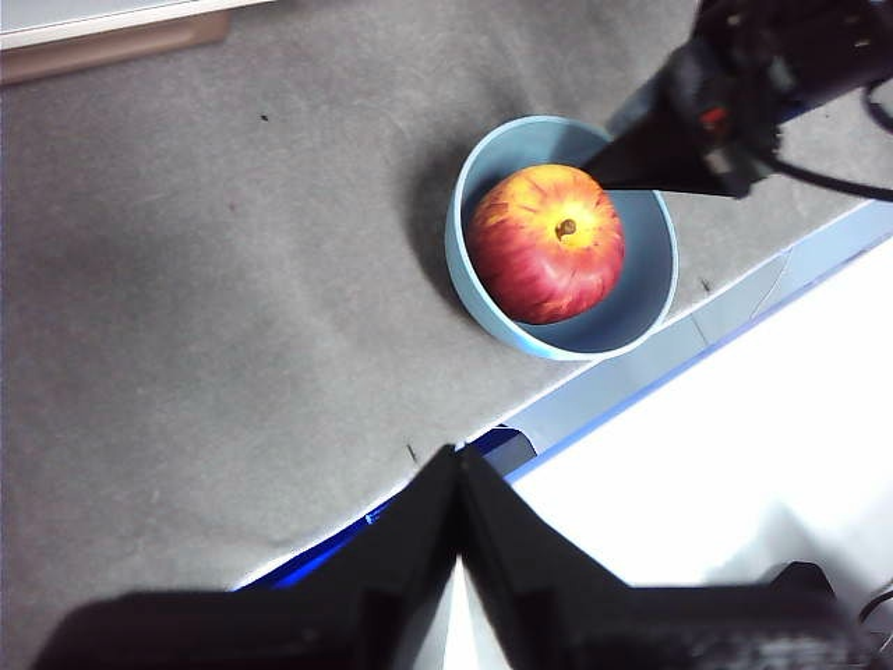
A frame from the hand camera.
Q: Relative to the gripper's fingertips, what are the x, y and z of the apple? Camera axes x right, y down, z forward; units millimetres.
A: (37, -73, 154)
